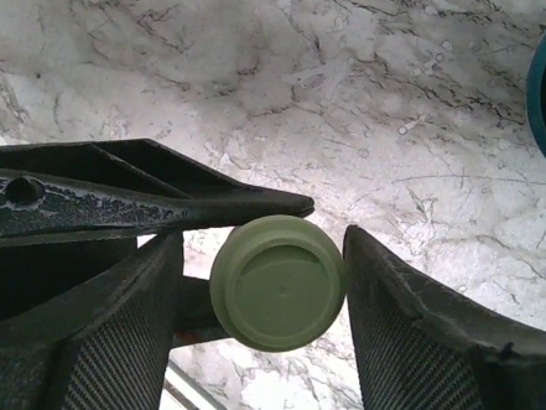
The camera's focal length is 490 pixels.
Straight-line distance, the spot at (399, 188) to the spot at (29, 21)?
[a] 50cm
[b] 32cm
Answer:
[b]
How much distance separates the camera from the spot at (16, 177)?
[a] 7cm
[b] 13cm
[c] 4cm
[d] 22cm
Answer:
[b]
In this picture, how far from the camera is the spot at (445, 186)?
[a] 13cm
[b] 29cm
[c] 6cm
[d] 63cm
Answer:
[b]
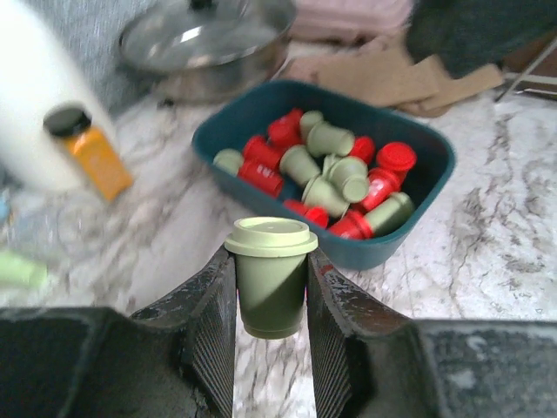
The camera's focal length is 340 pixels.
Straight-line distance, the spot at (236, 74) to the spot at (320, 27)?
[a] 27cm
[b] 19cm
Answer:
[b]
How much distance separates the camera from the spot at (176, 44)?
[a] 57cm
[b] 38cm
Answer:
[a]
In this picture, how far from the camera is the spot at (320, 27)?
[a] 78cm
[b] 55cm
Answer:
[b]
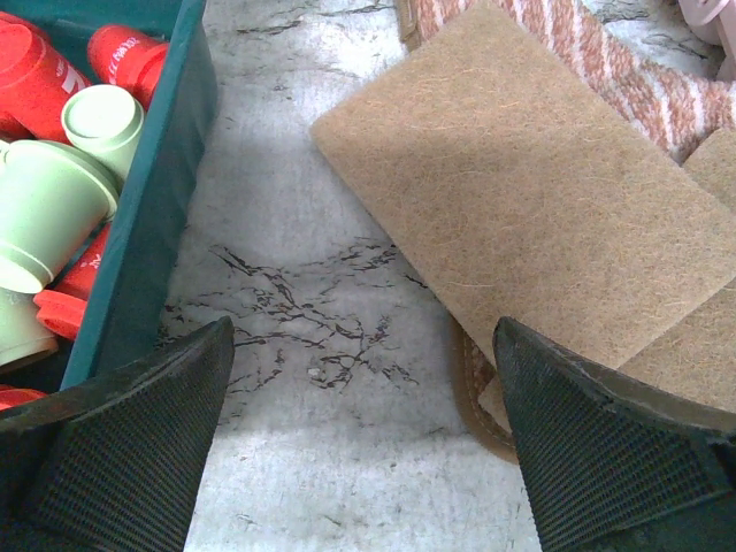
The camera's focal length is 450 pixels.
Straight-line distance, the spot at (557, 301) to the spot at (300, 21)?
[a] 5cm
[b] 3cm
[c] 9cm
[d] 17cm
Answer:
[d]
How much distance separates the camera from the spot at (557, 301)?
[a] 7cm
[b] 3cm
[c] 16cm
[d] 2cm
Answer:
[c]
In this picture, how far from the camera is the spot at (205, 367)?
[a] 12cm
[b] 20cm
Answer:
[a]
